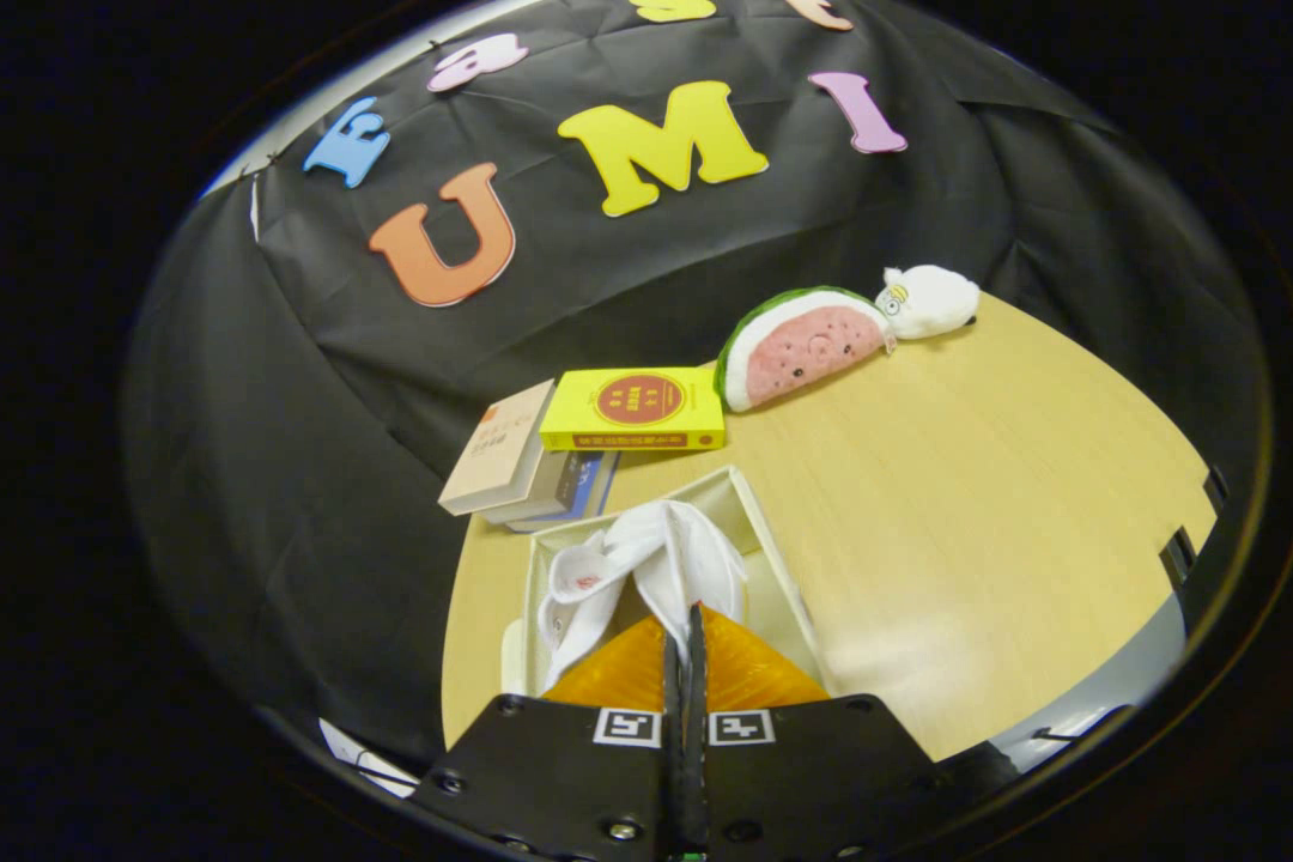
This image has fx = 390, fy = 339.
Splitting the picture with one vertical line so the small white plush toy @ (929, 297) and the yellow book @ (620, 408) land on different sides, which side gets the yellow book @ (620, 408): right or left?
left
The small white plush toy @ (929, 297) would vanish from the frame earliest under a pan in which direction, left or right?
left
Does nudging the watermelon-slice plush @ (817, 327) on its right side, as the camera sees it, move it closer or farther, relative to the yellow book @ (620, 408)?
closer
